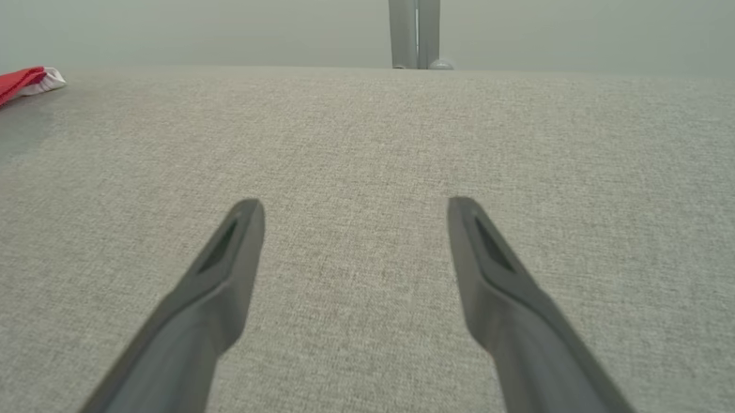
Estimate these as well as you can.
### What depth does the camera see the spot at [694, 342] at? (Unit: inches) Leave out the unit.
6.7

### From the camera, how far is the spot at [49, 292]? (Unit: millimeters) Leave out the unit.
207

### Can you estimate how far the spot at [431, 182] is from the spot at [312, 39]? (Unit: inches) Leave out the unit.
21.0

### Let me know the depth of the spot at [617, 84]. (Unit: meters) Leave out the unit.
0.338

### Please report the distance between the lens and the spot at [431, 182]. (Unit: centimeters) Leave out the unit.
24.5

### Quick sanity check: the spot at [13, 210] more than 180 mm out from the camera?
yes

